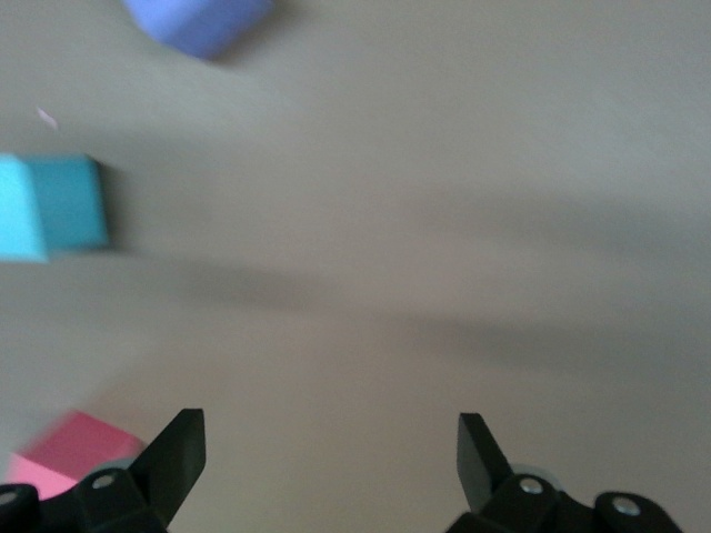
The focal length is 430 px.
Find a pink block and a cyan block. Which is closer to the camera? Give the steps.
Pink block: pixel (80, 443), depth: about 35.0 cm
Cyan block: pixel (50, 194), depth: about 27.6 cm
Comparison: 27.6 < 35.0
Answer: cyan block
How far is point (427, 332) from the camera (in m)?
0.322
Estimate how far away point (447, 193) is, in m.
0.292
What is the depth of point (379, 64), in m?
0.273
